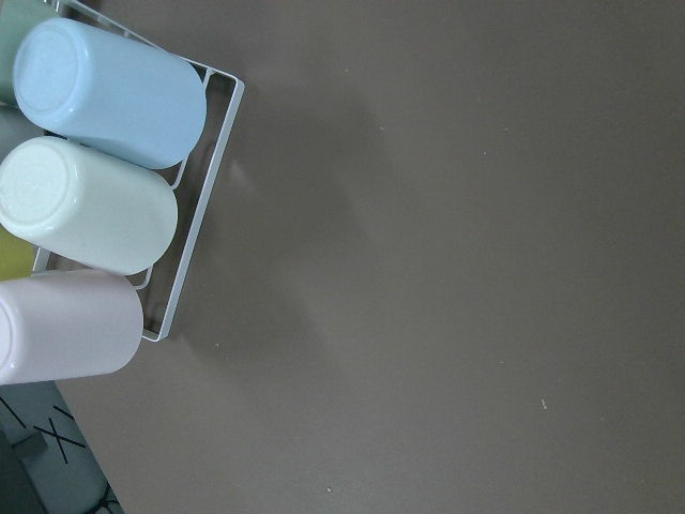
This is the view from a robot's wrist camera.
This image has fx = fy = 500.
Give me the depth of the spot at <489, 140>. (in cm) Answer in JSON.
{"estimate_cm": 36.1}
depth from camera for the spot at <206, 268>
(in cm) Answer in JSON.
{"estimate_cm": 41.0}
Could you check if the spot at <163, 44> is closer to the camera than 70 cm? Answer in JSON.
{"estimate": true}
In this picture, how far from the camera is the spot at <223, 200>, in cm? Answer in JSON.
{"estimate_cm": 40.2}
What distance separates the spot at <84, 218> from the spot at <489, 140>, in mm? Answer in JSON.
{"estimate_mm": 270}
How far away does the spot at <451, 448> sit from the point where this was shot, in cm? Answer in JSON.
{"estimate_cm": 38.6}
